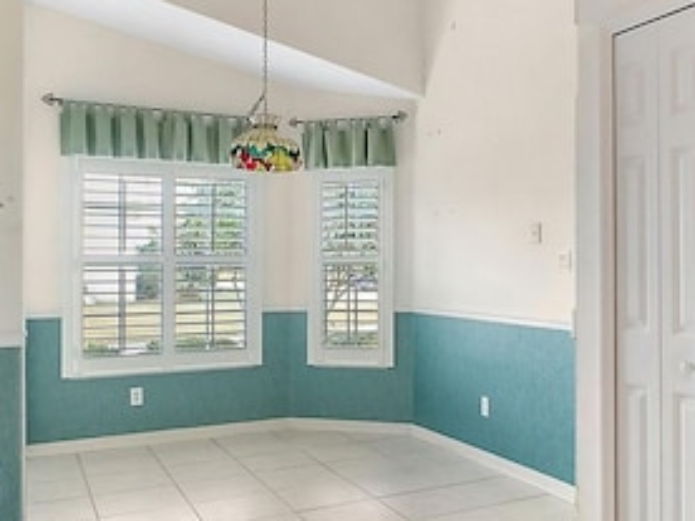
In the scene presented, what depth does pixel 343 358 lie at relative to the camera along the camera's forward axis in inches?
225

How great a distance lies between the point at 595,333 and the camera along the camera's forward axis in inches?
99.2

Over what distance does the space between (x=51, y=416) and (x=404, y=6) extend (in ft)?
11.6

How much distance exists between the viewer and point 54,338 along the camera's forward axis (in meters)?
5.44

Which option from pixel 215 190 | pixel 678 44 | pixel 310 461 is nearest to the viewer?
pixel 678 44

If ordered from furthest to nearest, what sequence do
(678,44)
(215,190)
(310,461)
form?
1. (215,190)
2. (310,461)
3. (678,44)

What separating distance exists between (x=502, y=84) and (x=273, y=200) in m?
2.15

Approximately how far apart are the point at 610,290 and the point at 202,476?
3.01 meters

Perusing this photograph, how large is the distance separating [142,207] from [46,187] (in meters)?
0.57

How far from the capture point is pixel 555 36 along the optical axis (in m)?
3.90

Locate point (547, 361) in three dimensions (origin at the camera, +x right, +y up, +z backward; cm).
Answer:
(110, -55, -406)

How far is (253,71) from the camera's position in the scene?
18.9 ft

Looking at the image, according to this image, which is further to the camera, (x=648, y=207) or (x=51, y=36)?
(x=51, y=36)

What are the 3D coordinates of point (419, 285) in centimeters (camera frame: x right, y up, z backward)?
(53, -18, -541)

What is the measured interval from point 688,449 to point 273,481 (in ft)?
9.17

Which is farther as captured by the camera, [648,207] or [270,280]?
[270,280]

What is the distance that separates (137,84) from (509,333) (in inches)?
121

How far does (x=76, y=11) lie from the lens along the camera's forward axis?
17.6 feet

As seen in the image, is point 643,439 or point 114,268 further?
point 114,268

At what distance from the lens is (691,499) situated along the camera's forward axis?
217 centimetres

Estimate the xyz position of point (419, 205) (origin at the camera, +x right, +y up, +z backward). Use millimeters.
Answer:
(522, 383, -5365)

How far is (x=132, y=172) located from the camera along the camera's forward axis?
5.58m

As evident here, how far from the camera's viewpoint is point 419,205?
536 centimetres
